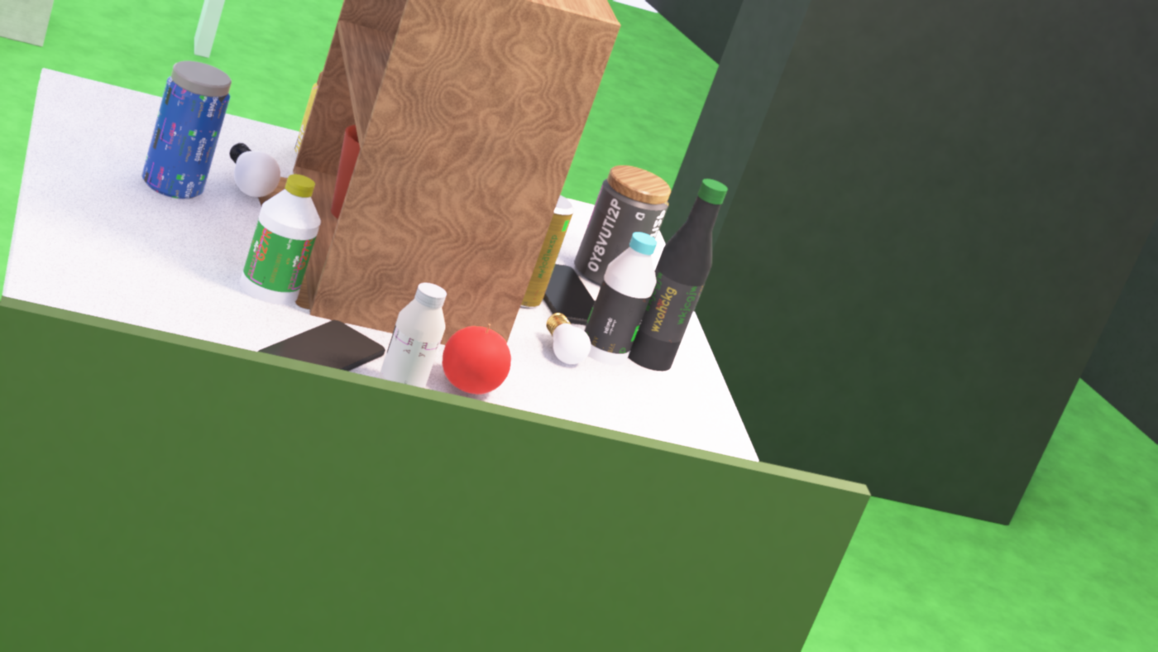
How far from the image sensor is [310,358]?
229.8 cm

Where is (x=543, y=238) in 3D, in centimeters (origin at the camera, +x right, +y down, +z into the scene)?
(-3.9, -9.5, 240.7)

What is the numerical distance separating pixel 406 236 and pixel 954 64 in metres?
2.017

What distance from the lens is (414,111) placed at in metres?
2.313

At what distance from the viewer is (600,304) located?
2528 mm

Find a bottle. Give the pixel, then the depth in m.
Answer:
(678, 283), 2.524 m

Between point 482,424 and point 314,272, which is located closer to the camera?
point 482,424

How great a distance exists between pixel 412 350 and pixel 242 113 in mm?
3146

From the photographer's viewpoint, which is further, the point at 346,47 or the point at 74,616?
the point at 346,47

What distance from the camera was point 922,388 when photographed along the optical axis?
14.665 feet

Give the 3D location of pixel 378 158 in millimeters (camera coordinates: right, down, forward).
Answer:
(-212, -177, 2332)

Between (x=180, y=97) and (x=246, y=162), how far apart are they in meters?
0.136

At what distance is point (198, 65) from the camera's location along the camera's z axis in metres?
2.542

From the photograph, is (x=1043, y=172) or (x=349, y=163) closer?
(x=349, y=163)

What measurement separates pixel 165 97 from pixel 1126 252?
244.6 cm

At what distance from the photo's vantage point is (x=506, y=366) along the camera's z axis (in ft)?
7.695

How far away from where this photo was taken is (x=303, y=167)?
2738mm

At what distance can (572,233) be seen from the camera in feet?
9.404
